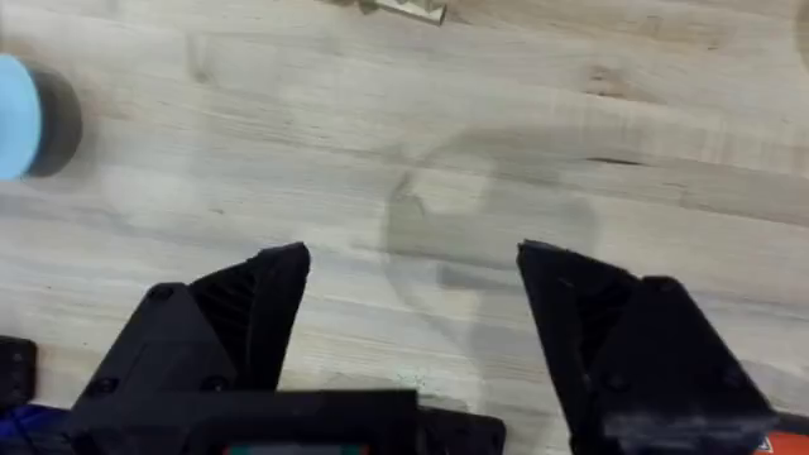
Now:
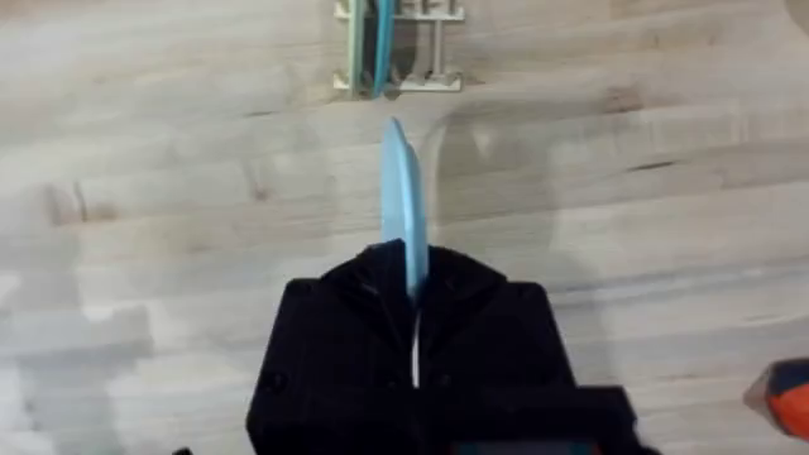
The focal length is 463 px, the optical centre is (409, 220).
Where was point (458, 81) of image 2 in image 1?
[440, 11]
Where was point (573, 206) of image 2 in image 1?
[523, 181]
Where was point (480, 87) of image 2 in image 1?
[461, 27]
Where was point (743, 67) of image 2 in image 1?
[736, 84]
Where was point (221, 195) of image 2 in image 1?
[155, 65]
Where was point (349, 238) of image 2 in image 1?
[281, 150]
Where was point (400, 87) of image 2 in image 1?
[376, 0]
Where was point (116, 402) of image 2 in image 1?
out of view
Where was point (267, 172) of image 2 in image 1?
[211, 54]
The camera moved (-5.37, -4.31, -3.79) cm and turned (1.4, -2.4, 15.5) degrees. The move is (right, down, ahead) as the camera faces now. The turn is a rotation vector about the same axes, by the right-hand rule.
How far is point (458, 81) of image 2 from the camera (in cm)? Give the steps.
In image 1: (440, 11)
Lens distortion: small
Corrected for the turn = (440, 11) rotated by (-1.4, 2.4, -15.5) degrees = (404, 21)
Parallax in y = 21 - 81 = -60 px
Pixels from centre = 21 - 220 = -199 px
Depth = (focal length * move down - pixels from centre * move ahead) / parallax = (463 * (-4.31) - (-199) * (-3.79)) / (-60) = (-1995.53 - 754.21) / (-60) = -2749.74 / (-60) = 45.8 cm
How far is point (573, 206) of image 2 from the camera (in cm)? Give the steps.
In image 1: (523, 181)
Lens distortion: small
Corrected for the turn = (523, 181) rotated by (-1.4, 2.4, -15.5) degrees = (530, 160)
Parallax in y = 160 - 206 = -46 px
Pixels from centre = 160 - 220 = -60 px
Depth = (focal length * move down - pixels from centre * move ahead) / parallax = (463 * (-4.31) - (-60) * (-3.79)) / (-46) = (-1995.53 - 227.4) / (-46) = -2222.93 / (-46) = 48.3 cm
